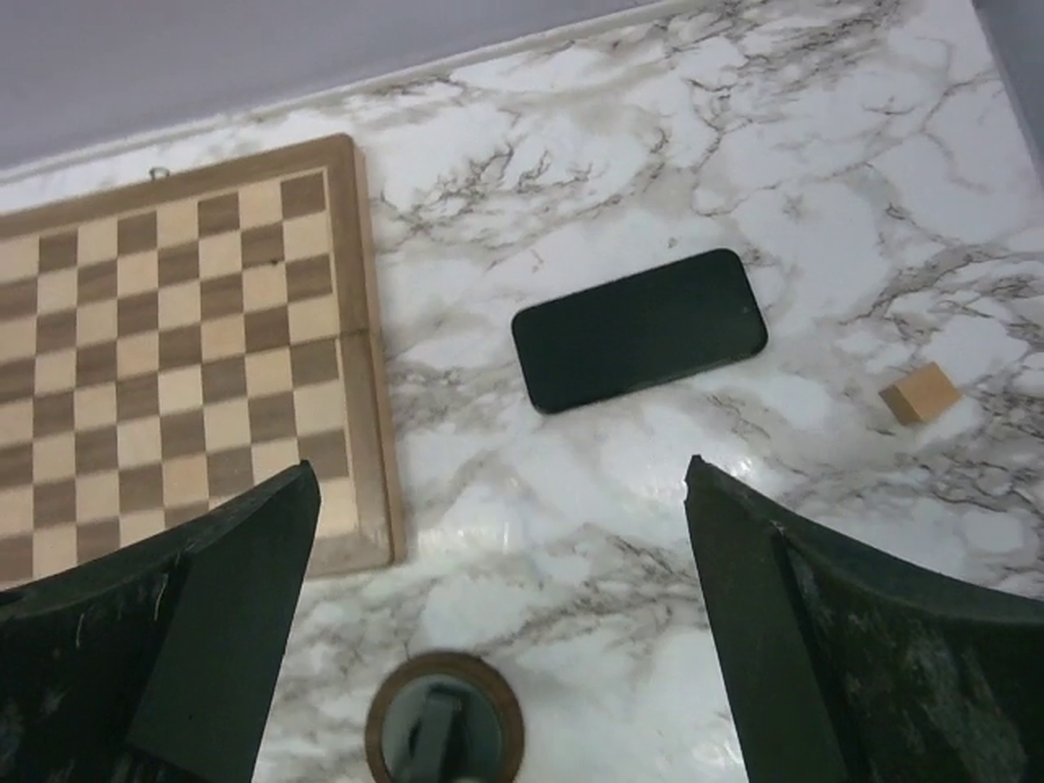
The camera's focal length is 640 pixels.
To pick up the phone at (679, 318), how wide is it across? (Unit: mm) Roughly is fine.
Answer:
69 millimeters
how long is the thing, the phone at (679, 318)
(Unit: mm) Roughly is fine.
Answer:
146 millimeters
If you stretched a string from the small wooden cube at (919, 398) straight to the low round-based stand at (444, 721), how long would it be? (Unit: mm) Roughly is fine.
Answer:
313 millimeters
